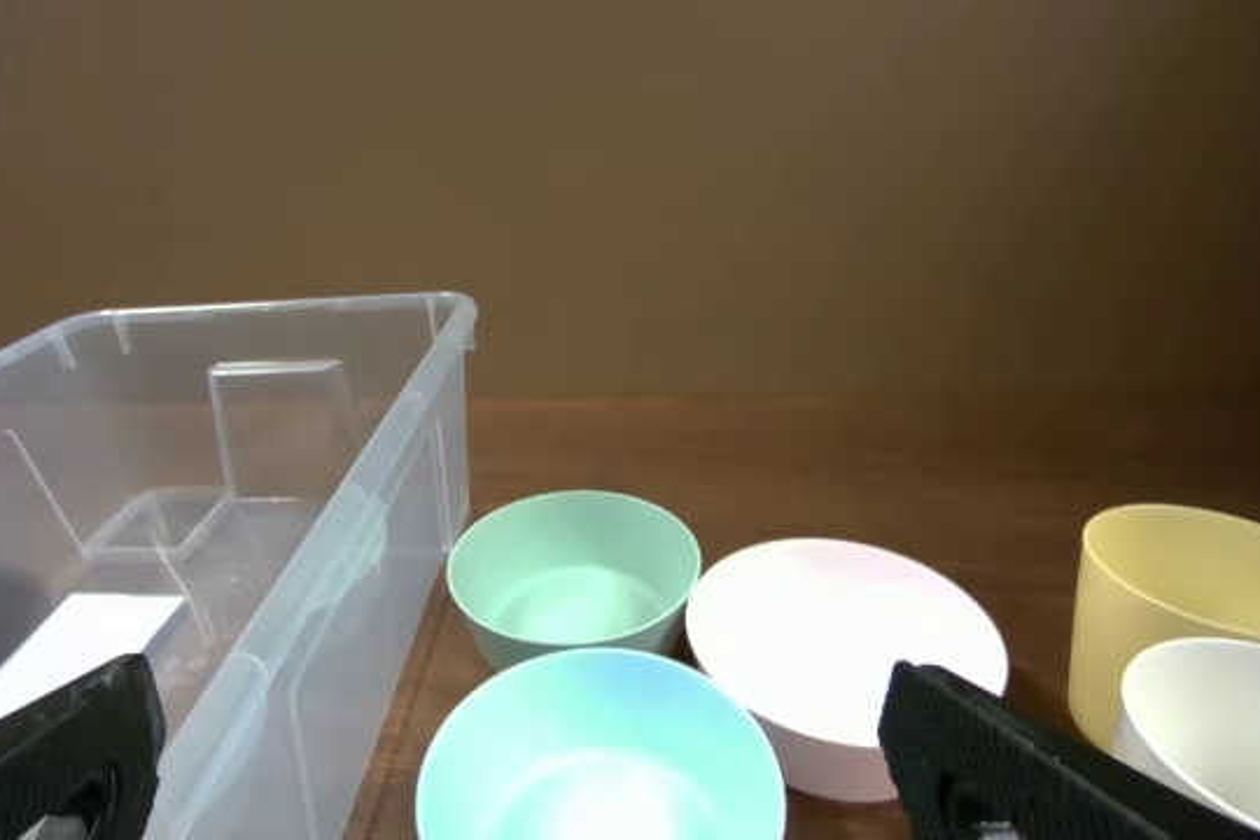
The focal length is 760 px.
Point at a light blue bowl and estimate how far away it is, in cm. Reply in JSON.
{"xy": [598, 745], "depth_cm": 30.5}
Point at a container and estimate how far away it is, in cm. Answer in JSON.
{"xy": [199, 456], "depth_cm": 51.9}
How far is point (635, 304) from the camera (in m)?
0.60
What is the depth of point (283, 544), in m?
0.47
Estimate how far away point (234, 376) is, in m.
0.48
